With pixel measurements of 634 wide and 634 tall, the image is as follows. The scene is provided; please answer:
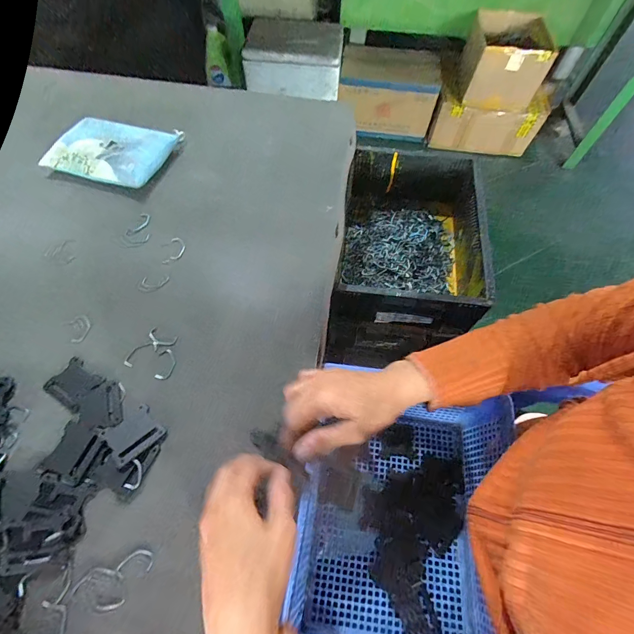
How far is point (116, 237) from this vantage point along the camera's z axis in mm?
458

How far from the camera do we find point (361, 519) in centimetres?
42.1

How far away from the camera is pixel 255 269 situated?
1.498 feet

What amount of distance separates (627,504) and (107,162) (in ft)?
2.098

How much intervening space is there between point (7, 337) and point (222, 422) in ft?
0.907

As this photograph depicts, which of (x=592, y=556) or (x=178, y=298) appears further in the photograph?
(x=178, y=298)

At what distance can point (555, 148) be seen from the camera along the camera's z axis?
1.706m

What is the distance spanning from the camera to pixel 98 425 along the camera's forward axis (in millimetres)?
340

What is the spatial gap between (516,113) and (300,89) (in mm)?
979

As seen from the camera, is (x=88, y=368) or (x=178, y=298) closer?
(x=88, y=368)

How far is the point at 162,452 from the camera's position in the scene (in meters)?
0.331

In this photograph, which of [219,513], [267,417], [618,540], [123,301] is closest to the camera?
[618,540]

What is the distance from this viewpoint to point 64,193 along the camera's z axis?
1.623ft

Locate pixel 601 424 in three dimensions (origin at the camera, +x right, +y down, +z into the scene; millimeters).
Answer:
(173, 66, 203)

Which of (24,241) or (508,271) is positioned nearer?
(24,241)

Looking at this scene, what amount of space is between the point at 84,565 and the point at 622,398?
1.400 feet

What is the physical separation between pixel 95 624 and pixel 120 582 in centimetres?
3.0

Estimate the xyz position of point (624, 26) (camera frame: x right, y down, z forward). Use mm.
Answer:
(1660, -1571, 1814)

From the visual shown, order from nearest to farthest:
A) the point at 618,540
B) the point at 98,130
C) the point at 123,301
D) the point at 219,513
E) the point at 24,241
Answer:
the point at 618,540
the point at 219,513
the point at 123,301
the point at 24,241
the point at 98,130

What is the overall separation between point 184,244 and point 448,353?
1.196 feet

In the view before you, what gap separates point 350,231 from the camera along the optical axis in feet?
2.336

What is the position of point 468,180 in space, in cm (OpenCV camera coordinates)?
(30.3, -27.4, 67.2)

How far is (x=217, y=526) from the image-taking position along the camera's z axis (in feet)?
0.752
